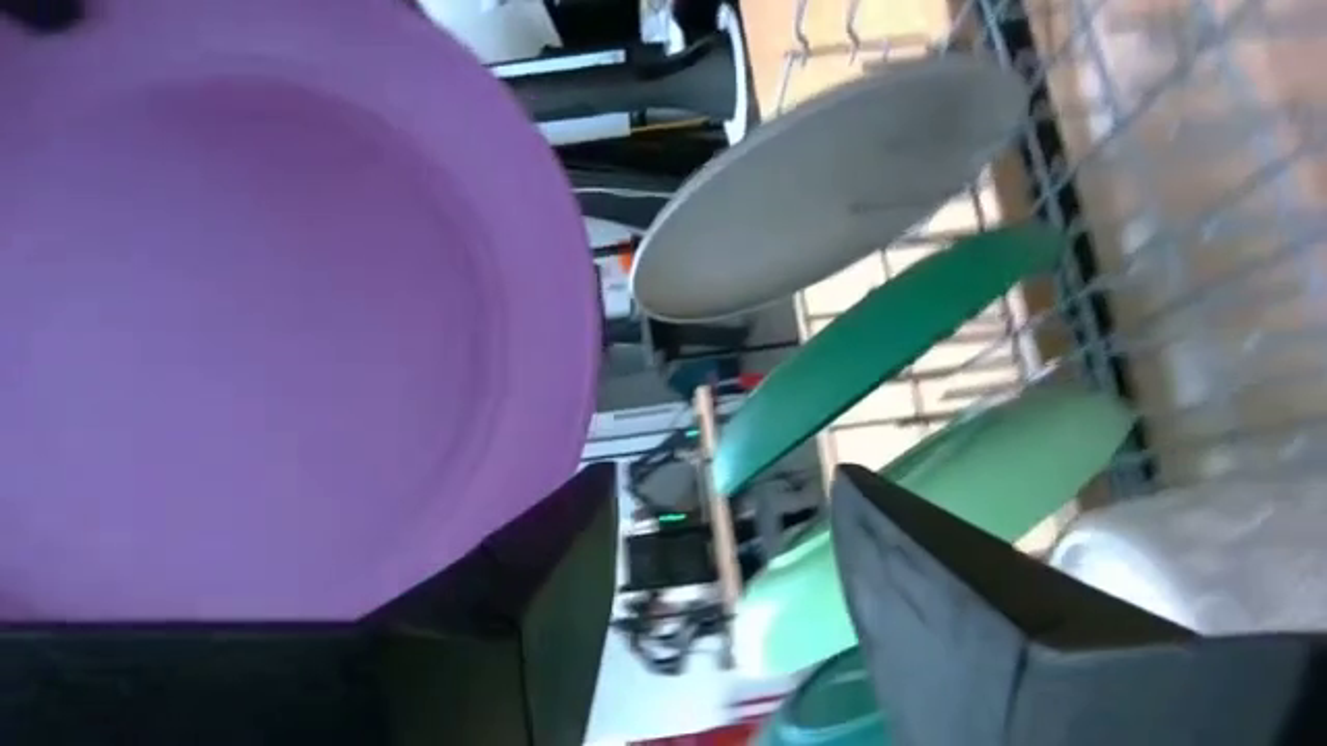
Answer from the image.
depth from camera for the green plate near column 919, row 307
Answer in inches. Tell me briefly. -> 11.8 in.
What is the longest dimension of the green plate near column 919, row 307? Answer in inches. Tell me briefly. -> Looks like 7.8 in.
